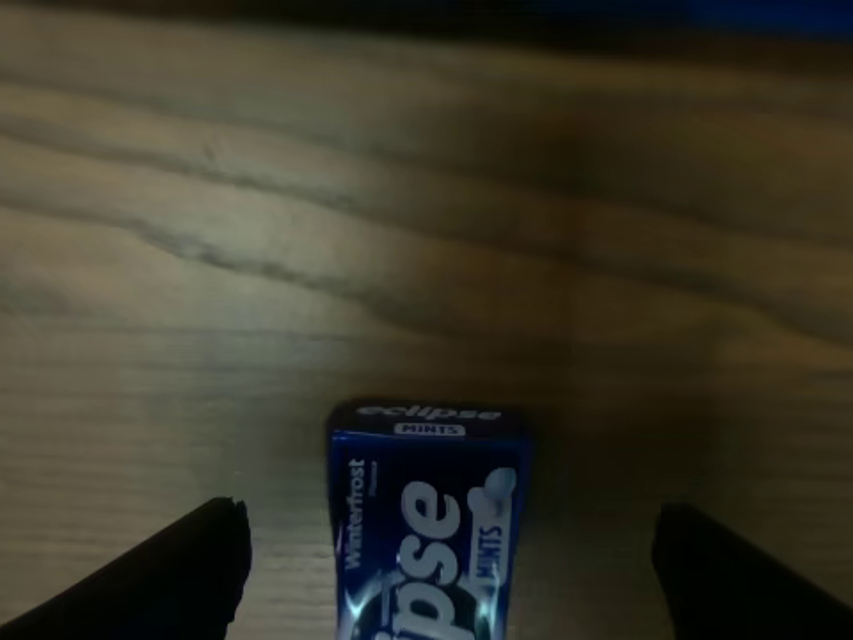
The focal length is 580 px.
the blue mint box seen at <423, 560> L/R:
left
